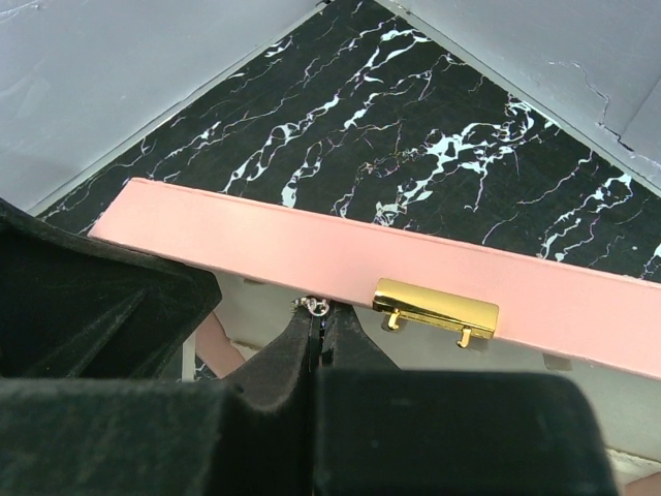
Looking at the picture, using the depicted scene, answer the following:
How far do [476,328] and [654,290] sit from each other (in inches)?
1.93

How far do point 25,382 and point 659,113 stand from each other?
0.433 metres

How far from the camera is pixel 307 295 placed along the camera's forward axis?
0.427ft

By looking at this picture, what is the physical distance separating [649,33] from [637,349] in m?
0.314

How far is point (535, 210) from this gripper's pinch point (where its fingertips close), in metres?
0.297

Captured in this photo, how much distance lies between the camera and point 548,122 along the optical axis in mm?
413

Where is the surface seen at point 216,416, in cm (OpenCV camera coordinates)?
(-0.9, 1.3, 3.5)

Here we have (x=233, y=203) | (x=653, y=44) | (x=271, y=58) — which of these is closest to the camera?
(x=233, y=203)

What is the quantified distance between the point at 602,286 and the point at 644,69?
0.312 meters

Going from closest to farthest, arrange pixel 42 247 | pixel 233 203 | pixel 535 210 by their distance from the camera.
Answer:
pixel 42 247 < pixel 233 203 < pixel 535 210

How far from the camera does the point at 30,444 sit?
0.032 m

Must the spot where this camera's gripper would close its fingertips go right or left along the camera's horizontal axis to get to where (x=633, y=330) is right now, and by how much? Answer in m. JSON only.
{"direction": "right", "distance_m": 0.077}

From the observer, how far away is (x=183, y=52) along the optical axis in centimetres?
52.0

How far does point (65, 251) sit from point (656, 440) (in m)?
0.221

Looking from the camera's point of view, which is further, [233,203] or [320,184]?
[320,184]

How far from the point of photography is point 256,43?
53.2cm

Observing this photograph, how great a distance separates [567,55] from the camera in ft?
1.251

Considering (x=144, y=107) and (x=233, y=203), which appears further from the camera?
(x=144, y=107)

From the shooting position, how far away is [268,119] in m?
0.476

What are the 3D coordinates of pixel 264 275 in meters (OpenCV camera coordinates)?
(-0.019, 0.008, 0.129)

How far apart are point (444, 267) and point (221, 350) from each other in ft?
0.513

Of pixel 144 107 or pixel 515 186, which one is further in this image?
pixel 144 107

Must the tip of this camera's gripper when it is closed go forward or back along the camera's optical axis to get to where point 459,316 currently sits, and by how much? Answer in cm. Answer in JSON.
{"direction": "back", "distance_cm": 3.9}

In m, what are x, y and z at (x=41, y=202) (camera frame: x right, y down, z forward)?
(-0.309, -0.049, 0.490)

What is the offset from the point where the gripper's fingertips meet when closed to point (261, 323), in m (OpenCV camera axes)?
(-0.030, 0.016, 0.059)

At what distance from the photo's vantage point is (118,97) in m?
0.514

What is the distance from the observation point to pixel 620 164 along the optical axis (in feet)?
1.255
